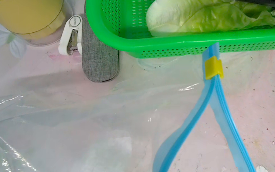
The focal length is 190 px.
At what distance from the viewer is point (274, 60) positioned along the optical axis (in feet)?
0.988

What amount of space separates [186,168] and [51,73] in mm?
270

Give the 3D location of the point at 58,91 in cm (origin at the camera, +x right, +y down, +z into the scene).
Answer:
(-13.2, 1.0, 33.4)

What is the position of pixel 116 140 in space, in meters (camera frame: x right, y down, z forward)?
(-0.031, 0.079, 0.297)

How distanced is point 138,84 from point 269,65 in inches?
8.85

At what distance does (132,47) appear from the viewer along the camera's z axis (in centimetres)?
23.8

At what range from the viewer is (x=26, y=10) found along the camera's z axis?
28.3cm

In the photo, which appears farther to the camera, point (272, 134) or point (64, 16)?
point (64, 16)

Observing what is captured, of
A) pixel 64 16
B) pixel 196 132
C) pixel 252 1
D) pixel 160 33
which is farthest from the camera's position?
pixel 64 16

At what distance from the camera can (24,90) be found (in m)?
0.345

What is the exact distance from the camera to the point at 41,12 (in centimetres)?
30.0

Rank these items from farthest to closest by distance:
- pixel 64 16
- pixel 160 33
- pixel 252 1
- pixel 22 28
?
pixel 64 16
pixel 22 28
pixel 160 33
pixel 252 1

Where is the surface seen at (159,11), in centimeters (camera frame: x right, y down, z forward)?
(3.2, -9.6, 26.0)

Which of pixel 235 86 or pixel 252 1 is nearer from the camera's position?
pixel 252 1

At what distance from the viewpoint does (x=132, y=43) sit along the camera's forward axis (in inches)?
9.31

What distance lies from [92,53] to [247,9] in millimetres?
223

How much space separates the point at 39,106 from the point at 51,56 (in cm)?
8.7

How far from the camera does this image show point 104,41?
24.4cm

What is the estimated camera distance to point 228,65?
308 mm

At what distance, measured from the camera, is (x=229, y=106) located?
0.289 m

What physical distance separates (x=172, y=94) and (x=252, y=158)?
150 mm

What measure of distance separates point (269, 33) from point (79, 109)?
0.294m

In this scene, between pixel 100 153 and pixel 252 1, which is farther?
pixel 100 153
